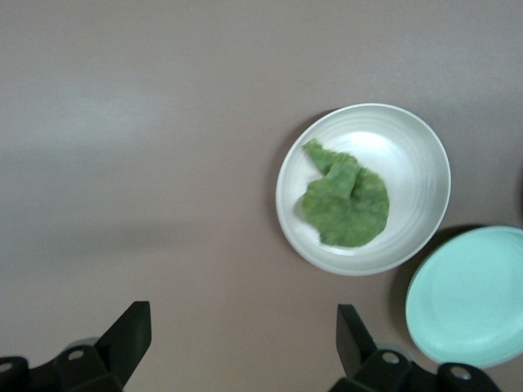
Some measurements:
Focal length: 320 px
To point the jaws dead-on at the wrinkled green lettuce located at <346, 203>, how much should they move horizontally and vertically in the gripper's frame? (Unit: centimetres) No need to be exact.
10 cm right and 4 cm up
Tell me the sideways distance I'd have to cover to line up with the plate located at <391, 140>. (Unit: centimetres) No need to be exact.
16 cm right
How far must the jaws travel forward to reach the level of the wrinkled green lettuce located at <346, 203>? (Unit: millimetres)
204 mm
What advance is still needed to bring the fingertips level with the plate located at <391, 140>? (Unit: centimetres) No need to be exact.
21 cm
